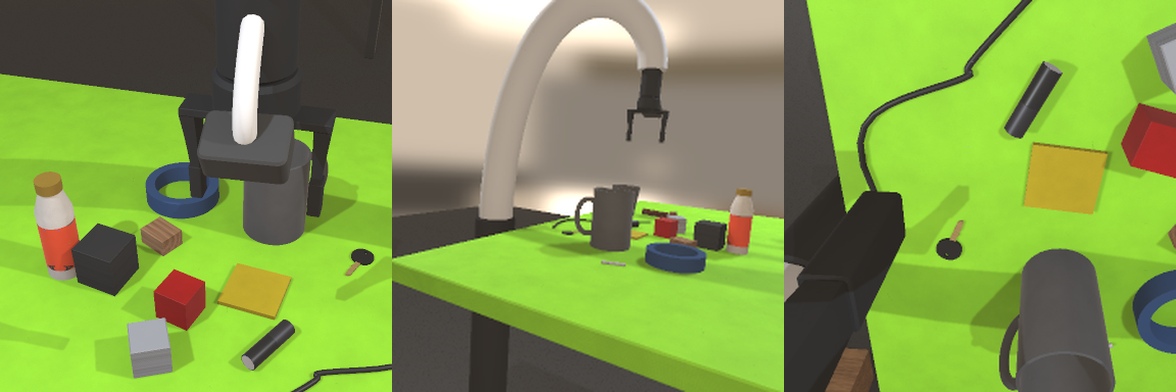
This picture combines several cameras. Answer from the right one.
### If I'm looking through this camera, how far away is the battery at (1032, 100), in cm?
Close to 28.6 centimeters.

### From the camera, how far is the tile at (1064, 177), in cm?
The depth is 33.7 centimeters.

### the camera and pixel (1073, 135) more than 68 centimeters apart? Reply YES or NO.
NO

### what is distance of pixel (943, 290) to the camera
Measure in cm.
About 44.8 centimeters.

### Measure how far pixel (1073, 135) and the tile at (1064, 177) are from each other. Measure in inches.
My estimate is 1.6 inches.

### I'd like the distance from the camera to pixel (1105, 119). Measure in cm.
I'd say 30.5 centimeters.

